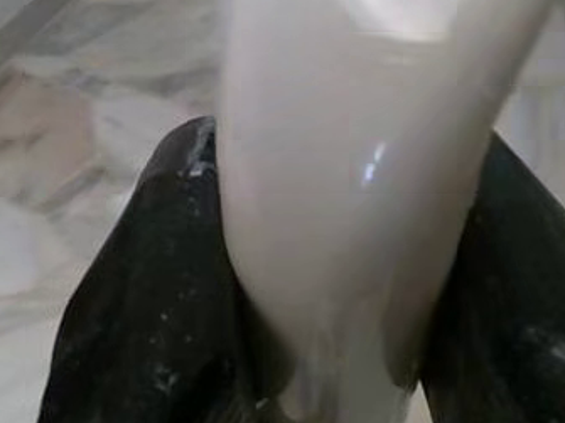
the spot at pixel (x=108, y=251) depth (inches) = 2.5
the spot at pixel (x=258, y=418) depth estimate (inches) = 2.9
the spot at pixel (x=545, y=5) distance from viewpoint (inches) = 2.5
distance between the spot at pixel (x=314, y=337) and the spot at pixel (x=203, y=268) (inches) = 0.5
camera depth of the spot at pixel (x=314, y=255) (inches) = 2.2
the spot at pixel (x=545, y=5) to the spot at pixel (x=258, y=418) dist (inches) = 2.0
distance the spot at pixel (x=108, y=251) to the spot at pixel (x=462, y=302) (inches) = 1.3
